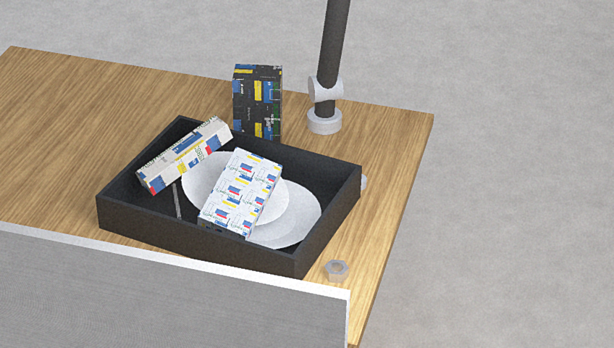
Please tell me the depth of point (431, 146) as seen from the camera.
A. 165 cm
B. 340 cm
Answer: B
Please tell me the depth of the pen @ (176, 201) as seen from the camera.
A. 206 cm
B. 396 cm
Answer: A
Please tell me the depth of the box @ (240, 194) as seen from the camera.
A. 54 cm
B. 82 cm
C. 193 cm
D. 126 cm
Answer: C
